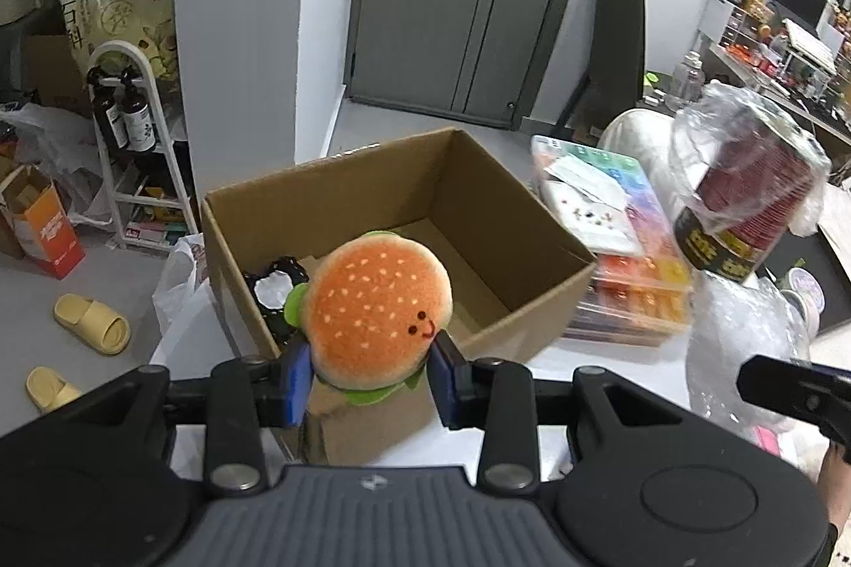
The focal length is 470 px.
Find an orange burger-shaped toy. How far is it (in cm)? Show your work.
Location: (375, 304)
Edges: (328, 383), (415, 241)
Apparent size = √((415 − 328)² + (383 − 241)²) = 167 px
Actual size ≈ 5.6 cm
Depth = focal length × actual size ÷ apparent size = 470 × 5.6 ÷ 167 = 15.8 cm
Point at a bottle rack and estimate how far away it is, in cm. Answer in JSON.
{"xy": [124, 191], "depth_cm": 110.1}
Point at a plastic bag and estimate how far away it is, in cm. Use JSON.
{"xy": [742, 321], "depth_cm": 13.0}
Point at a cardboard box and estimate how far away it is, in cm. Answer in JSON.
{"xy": [30, 205], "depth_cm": 95.8}
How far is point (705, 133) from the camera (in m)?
0.308
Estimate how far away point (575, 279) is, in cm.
26.0
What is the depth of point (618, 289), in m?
0.333
